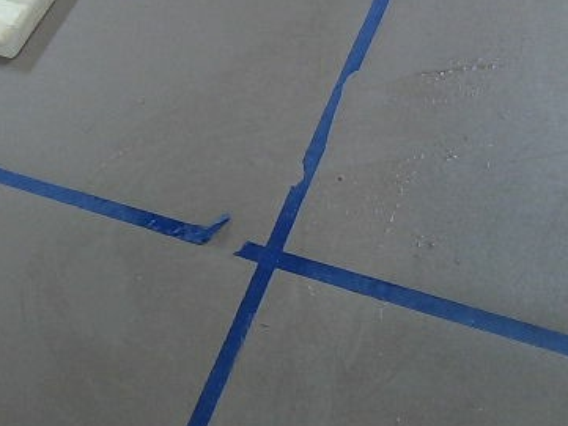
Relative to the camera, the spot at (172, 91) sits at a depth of 473 millimeters.
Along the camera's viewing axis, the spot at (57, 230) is 442 millimeters out.
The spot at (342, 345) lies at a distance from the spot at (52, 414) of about 160 millimeters.
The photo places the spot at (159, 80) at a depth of 480 millimeters.
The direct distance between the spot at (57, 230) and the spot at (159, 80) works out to 119 millimeters.
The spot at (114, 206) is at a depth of 442 millimeters.
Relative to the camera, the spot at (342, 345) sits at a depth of 376 millimeters.
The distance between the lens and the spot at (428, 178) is 409 millimeters.
